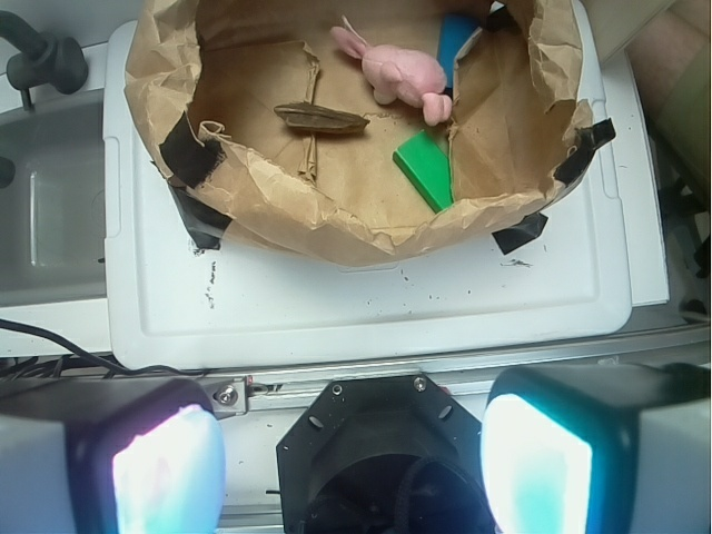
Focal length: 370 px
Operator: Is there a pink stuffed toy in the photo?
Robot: Yes, there is.
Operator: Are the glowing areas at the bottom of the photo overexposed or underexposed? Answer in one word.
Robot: Overexposed
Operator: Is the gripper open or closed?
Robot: The gripper is open, with a wide gap between its two fingers.
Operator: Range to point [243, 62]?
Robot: About 28.9cm.
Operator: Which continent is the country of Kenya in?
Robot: Kenya is in Africa.
